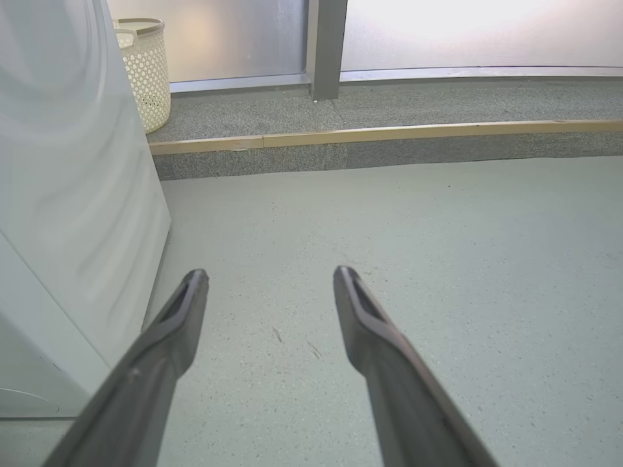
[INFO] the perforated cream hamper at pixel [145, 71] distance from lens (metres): 0.737
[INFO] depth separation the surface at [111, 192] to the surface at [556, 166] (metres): 0.622
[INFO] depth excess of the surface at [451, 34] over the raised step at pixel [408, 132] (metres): 0.173
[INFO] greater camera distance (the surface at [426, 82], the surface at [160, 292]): surface at [426, 82]
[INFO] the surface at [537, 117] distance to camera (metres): 1.024
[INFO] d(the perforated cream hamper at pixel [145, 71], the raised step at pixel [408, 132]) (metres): 0.722
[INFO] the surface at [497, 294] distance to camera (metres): 0.671
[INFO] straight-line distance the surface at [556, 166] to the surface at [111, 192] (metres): 1.228
